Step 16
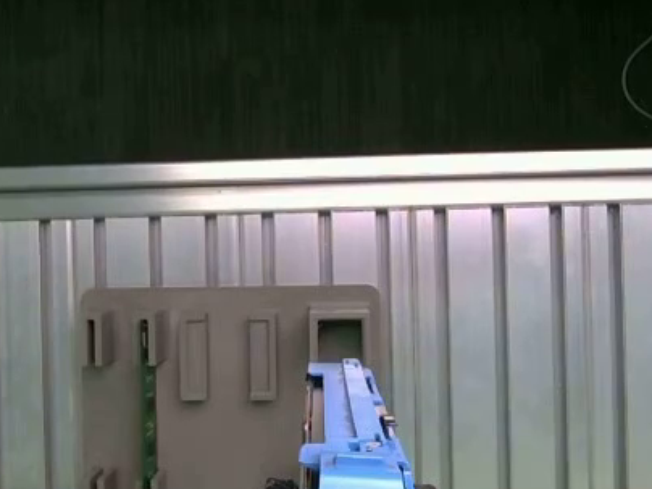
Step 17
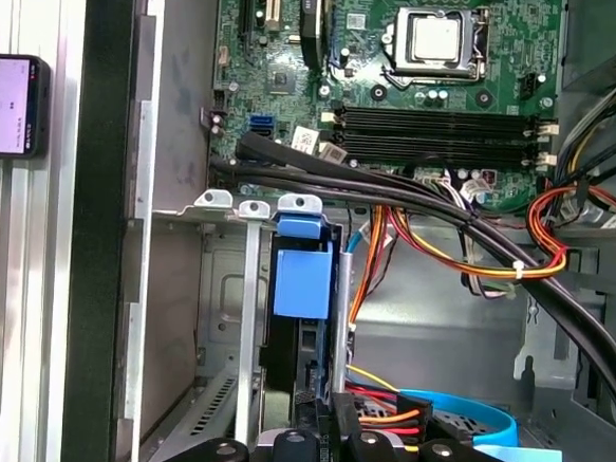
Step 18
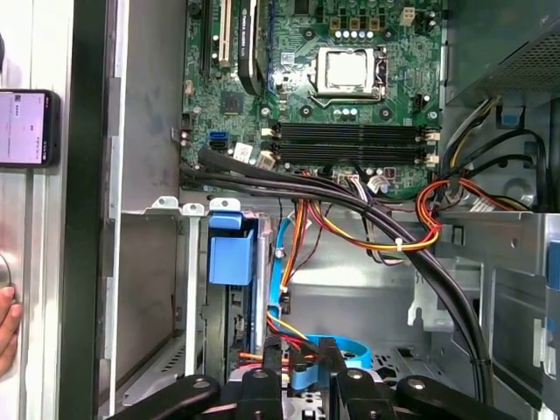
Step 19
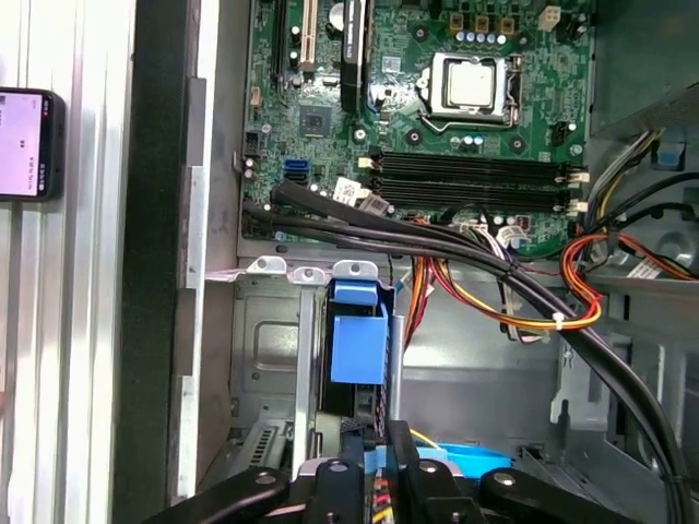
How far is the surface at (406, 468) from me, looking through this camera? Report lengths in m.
0.11
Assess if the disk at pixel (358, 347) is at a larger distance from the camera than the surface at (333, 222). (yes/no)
No
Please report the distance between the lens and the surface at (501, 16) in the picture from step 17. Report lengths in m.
0.30
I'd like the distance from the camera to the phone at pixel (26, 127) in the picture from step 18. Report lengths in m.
0.35
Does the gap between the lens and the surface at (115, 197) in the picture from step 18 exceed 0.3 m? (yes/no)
No
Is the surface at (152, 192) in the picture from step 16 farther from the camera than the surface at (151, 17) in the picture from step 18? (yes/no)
Yes
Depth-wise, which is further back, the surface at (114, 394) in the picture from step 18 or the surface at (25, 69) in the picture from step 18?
surface at (25, 69) in the picture from step 18
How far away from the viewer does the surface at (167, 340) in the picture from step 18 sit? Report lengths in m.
0.32
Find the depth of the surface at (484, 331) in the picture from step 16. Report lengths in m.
0.44
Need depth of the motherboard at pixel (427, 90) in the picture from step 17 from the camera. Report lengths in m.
0.30
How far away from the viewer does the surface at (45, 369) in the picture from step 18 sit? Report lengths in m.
0.36
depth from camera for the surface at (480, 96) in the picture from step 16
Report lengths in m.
1.26
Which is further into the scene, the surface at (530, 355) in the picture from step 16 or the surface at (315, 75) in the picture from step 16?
surface at (315, 75) in the picture from step 16
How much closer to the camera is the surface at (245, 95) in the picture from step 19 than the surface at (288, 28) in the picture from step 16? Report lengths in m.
0.95
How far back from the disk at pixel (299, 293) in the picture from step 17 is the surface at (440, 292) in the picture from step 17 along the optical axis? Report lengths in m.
0.15
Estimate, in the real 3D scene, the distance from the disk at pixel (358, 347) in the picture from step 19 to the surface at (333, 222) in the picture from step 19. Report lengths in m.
0.09
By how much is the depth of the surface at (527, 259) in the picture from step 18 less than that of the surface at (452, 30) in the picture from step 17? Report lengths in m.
0.11
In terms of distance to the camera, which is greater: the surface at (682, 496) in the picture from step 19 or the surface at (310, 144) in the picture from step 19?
surface at (310, 144) in the picture from step 19
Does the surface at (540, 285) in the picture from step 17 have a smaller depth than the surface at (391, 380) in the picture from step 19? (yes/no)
No
